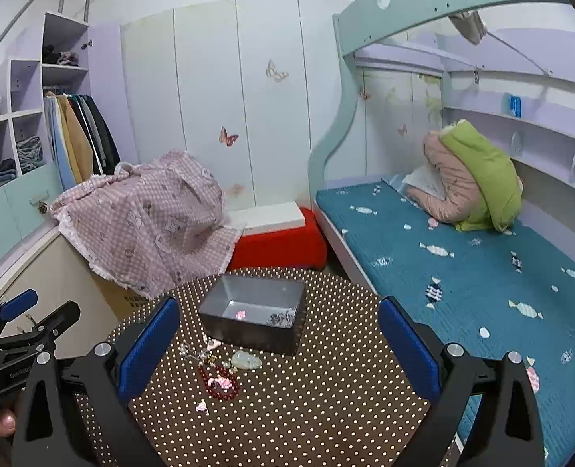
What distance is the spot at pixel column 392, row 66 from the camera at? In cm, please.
roughly 129.5 centimeters
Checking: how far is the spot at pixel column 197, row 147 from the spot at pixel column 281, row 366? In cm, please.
roughly 142.8 centimeters
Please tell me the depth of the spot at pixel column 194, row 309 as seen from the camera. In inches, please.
roughly 16.5 inches
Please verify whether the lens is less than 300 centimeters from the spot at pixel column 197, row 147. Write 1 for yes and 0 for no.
1
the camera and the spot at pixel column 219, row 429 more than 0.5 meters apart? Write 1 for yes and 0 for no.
0
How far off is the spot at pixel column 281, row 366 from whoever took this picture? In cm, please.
roughly 31.0 centimeters
